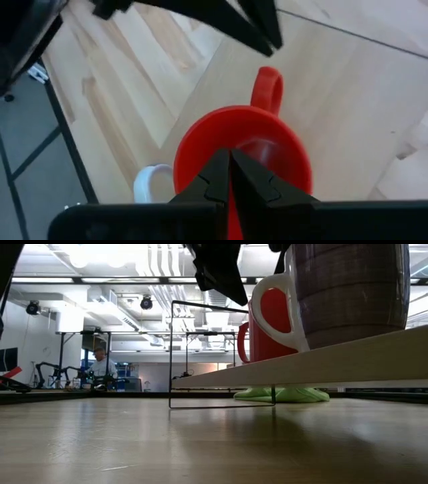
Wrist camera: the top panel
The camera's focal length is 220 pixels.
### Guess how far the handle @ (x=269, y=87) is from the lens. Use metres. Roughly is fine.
0.15

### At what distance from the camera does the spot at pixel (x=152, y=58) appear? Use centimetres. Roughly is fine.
35

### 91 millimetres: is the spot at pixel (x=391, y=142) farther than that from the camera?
Yep

